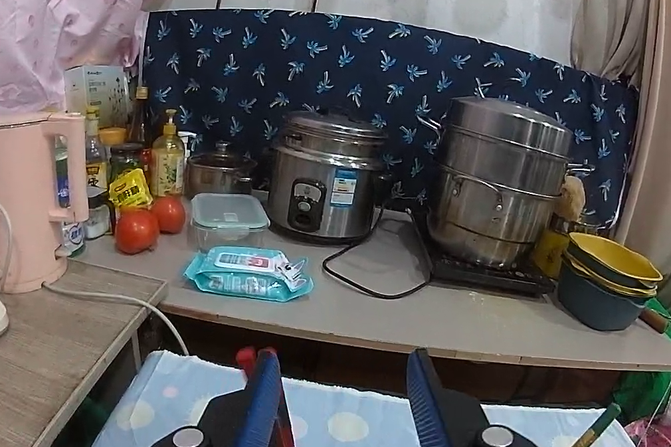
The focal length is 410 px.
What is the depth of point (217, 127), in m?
1.09
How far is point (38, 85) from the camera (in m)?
0.61
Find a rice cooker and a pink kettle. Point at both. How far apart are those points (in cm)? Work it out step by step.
Rice cooker: at (327, 180), depth ~ 80.6 cm
Pink kettle: at (17, 153), depth ~ 39.6 cm
Offset across the image ~ 39.4 cm
Depth offset = 80.6 - 39.6 = 41.0 cm
Distance = sqrt(offset across the image**2 + depth offset**2) = sqrt(39.4**2 + 41.0**2) = 56.9 cm
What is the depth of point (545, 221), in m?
0.79
